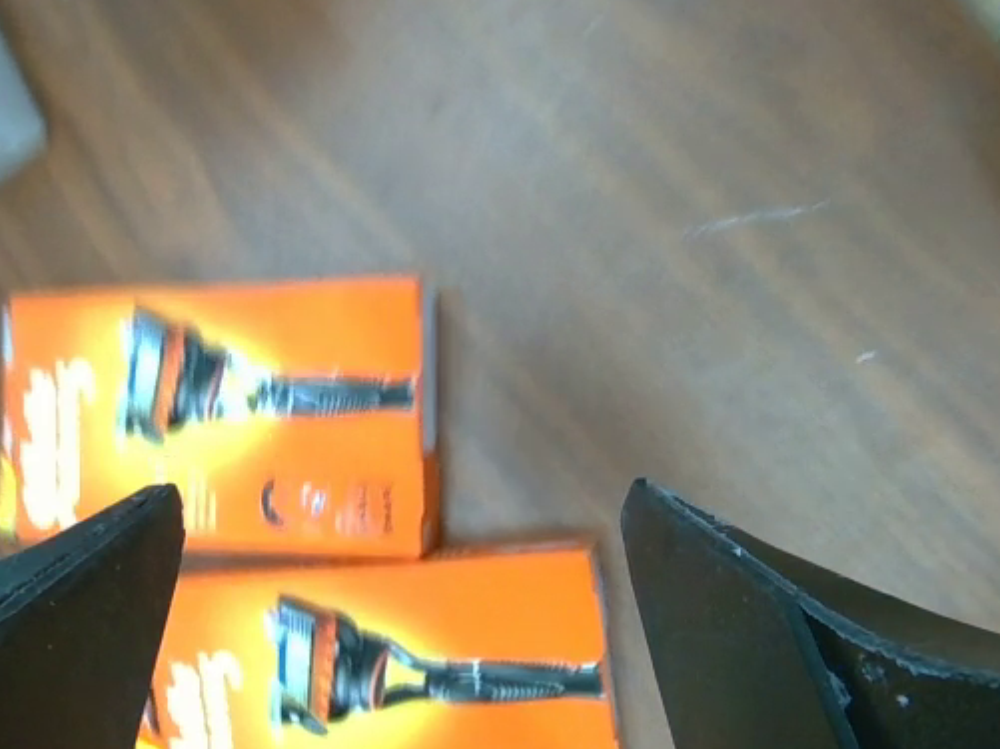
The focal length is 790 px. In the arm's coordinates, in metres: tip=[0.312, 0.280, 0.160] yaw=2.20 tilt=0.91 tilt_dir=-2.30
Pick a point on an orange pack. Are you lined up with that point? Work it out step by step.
Orange pack: pixel (268, 398)
Spot straight below the gripper: (509, 456)
Error right in the image ≈ -0.087 m
Error up in the image ≈ 0.021 m
Image right, in the arm's axes = (cos(yaw), sin(yaw)) = (cos(2.20), sin(2.20)) = (-0.589, 0.808)
Image up, in the arm's axes = (-sin(yaw), cos(yaw)) = (-0.808, -0.589)
Move = error right × image right + error up × image up = -0.087 × (-0.589, 0.808) + 0.021 × (-0.808, -0.589) = (0.034, -0.083) m
Target = tip + move = (0.312, 0.280) + (0.034, -0.083) = (0.346, 0.197) m
Distance to move = √(0.034² + (-0.083)²) = 0.090 m
Lined up (within 0.02 m)? 0.090 ≥ 0.02, so no
